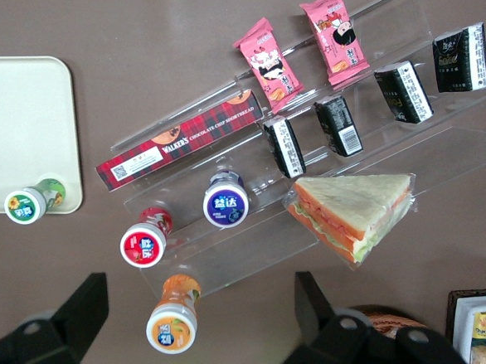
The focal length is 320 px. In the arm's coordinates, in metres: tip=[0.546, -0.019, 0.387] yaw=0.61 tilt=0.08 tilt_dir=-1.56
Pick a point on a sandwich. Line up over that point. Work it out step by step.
Sandwich: at (350, 211)
Going straight down, the gripper lands at: (229, 152)
Error right in the picture ≈ 0.127 m
Error up in the picture ≈ -0.026 m
Picture right, in the arm's axes = (cos(yaw), sin(yaw)) = (cos(0.61), sin(0.61)) = (0.820, 0.573)
Picture up, in the arm's axes = (-sin(yaw), cos(yaw)) = (-0.573, 0.820)
Move = error right × picture right + error up × picture up = 0.127 × (0.820, 0.573) + (-0.026) × (-0.573, 0.820) = (0.119, 0.051) m
Target = tip + move = (0.546, -0.019) + (0.119, 0.051) = (0.665, 0.032) m
Length of the move = √(0.119² + 0.051²) = 0.129 m
Lined up before the move (within 0.02 m)? 0.129 ≥ 0.02, so no
